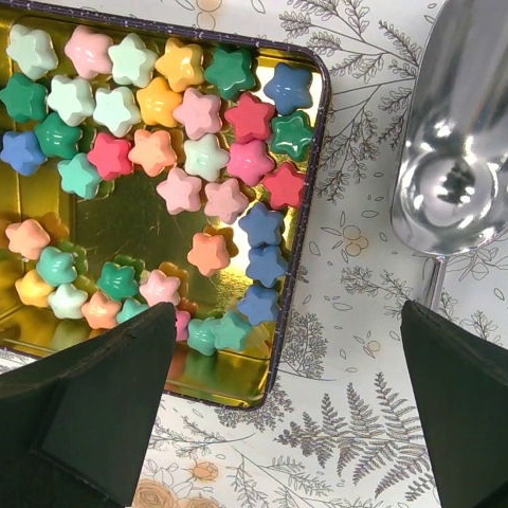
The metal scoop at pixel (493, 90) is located 110 millimetres from the end effector's fingertips.
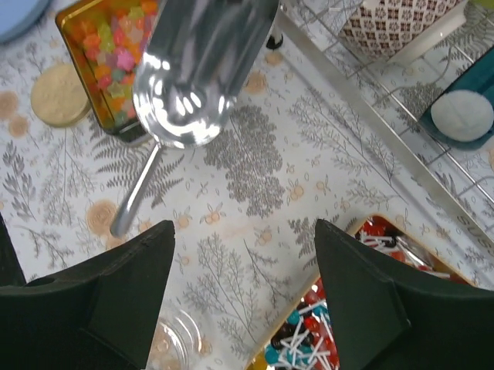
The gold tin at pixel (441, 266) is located 212 millimetres from the end effector's fingertips.
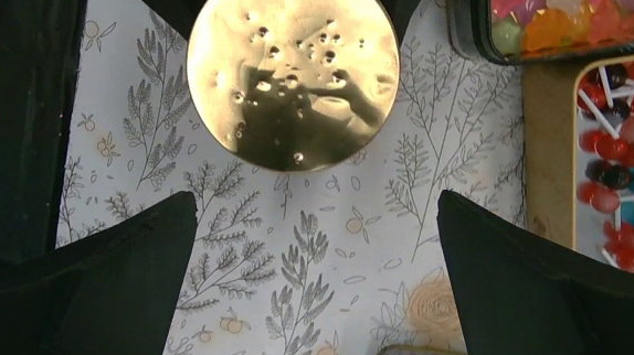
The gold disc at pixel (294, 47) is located 58 millimetres from the end effector's fingertips.
